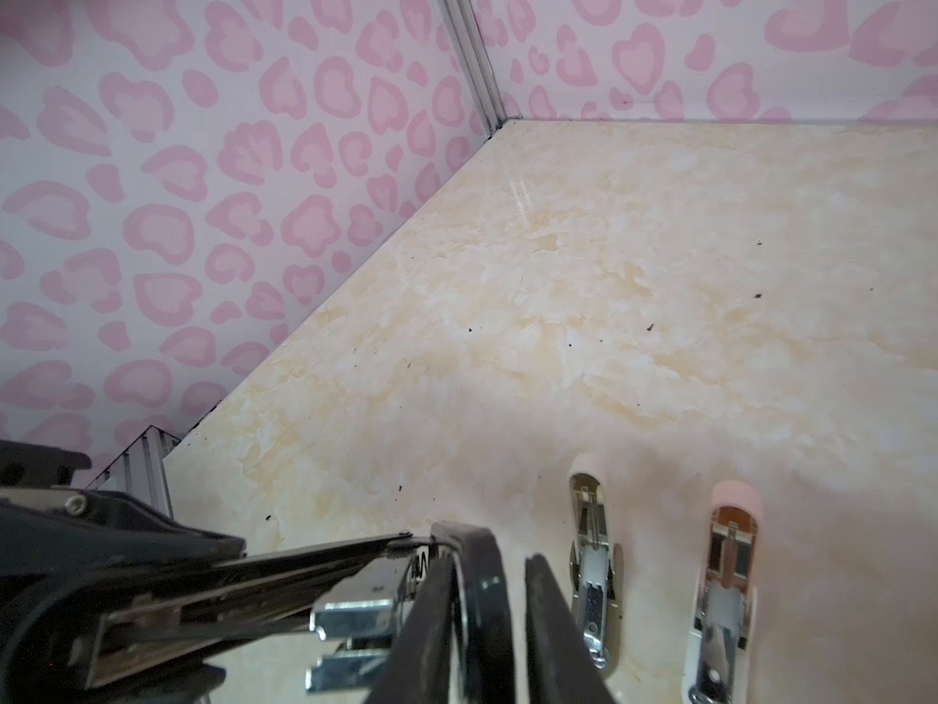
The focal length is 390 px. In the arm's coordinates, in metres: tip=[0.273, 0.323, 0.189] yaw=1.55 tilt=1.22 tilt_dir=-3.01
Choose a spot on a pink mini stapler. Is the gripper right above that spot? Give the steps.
Pink mini stapler: pixel (725, 579)
Where the gripper would land: (482, 577)
Gap right in the image ~ 0.067 m
Gap up in the image ~ 0.022 m
Image right, in the arm's axes = (cos(yaw), sin(yaw)) = (cos(1.55), sin(1.55)) = (0.021, 1.000)
Image up, in the arm's axes = (-sin(yaw), cos(yaw)) = (-1.000, 0.021)
Move = gap right * image right + gap up * image up = 0.067 * (0.021, 1.000) + 0.022 * (-1.000, 0.021) = (-0.021, 0.067) m
Goal = tip + move = (0.273, 0.323) + (-0.021, 0.067) = (0.252, 0.390) m
Length of the move = sqrt((-0.021)**2 + 0.067**2) = 0.070 m
Lined up (within 0.02 m)? 0.070 >= 0.02, so no
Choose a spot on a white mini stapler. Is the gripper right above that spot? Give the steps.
White mini stapler: pixel (594, 579)
Where the gripper would land: (482, 577)
Gap right in the image ~ 0.001 m
Gap up in the image ~ 0.031 m
Image right, in the arm's axes = (cos(yaw), sin(yaw)) = (cos(1.55), sin(1.55)) = (0.021, 1.000)
Image up, in the arm's axes = (-sin(yaw), cos(yaw)) = (-1.000, 0.021)
Move = gap right * image right + gap up * image up = 0.001 * (0.021, 1.000) + 0.031 * (-1.000, 0.021) = (-0.031, 0.002) m
Goal = tip + move = (0.273, 0.323) + (-0.031, 0.002) = (0.242, 0.325) m
Length of the move = sqrt((-0.031)**2 + 0.002**2) = 0.031 m
Lined up (within 0.02 m)? 0.031 >= 0.02, so no
